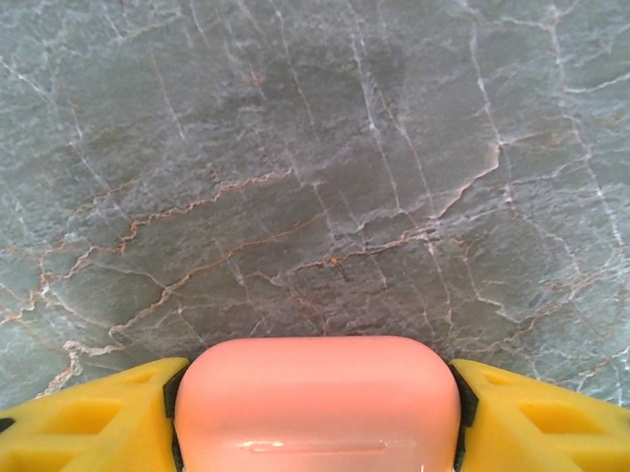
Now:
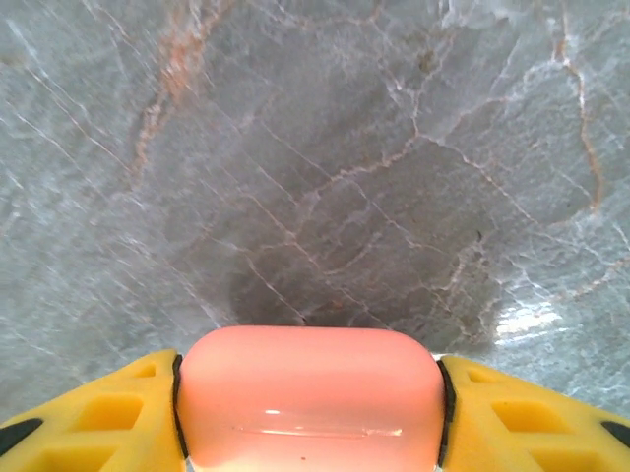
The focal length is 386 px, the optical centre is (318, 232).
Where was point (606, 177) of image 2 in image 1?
out of view
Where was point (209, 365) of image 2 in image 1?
moved
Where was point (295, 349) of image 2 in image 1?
moved
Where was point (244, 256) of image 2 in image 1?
[470, 23]
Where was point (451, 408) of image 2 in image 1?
on the gripper
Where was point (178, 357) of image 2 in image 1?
on the gripper
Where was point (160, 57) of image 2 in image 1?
out of view
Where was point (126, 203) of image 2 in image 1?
out of view
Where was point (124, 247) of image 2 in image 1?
out of view
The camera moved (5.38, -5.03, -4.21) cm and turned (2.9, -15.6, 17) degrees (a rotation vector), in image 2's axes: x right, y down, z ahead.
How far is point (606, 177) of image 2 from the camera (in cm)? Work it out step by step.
Same point in image 1: out of view, so can't triangulate
Estimated depth ≈ 8.4 cm
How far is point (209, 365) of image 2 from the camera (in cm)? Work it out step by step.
Same point in image 1: it moved, so can't triangulate
Estimated depth ≈ 7.6 cm
